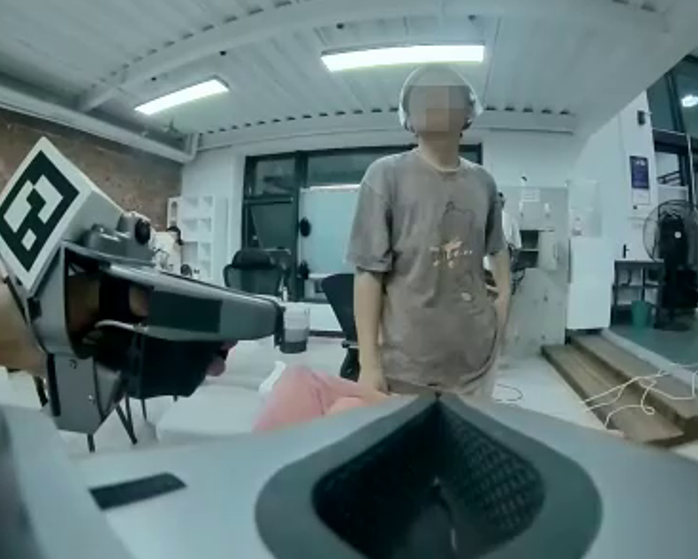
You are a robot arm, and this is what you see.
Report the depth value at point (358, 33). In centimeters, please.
Roughly 197.2 centimeters from the viewpoint.

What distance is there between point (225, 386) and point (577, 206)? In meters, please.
About 3.603 meters, straight-line.

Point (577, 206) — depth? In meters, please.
Approximately 2.487 meters.

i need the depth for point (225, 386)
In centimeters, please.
Depth: 151.8 centimeters.

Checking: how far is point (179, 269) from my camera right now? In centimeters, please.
That's 425.6 centimeters.

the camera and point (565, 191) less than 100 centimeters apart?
no

